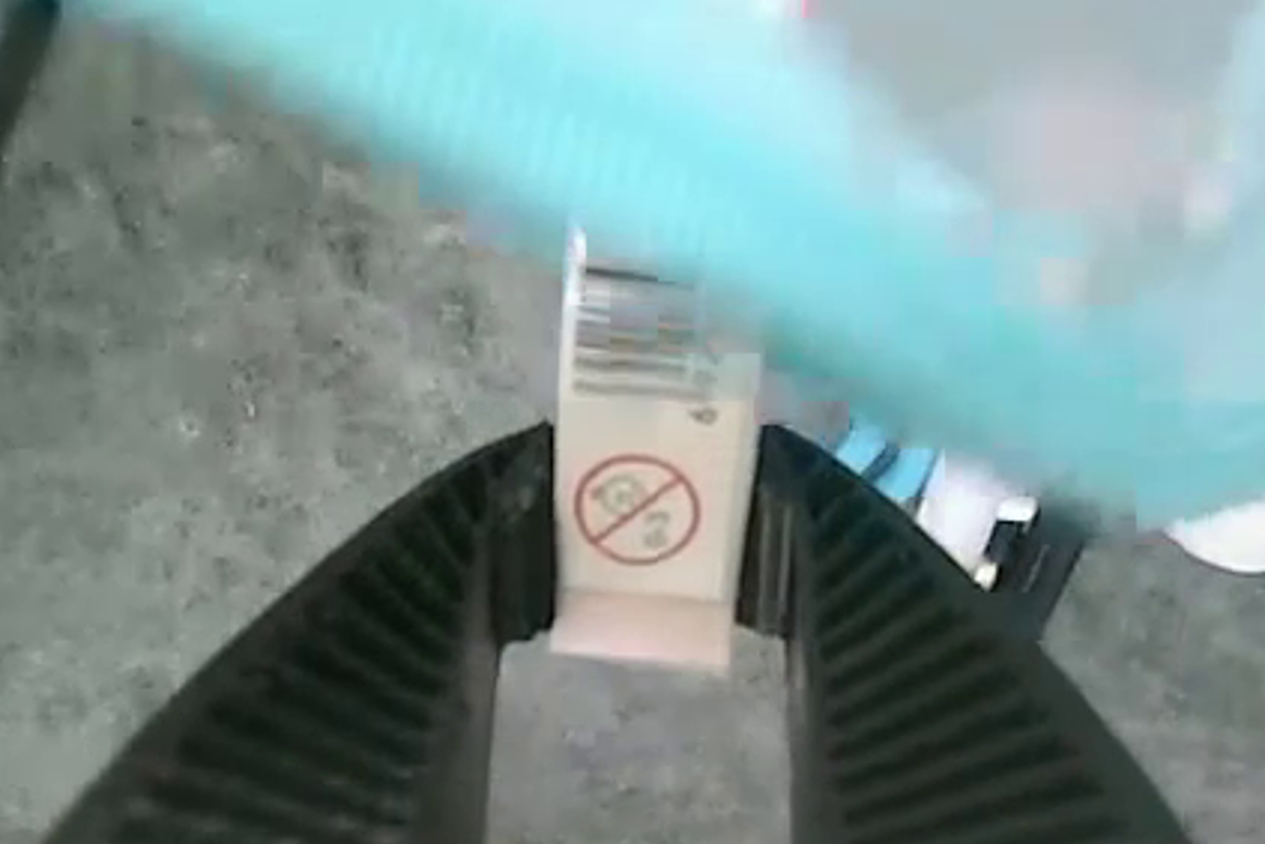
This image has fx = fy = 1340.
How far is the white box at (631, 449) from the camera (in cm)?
11.6
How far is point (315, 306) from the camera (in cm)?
20.4
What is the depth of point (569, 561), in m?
0.12
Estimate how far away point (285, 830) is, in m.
0.08
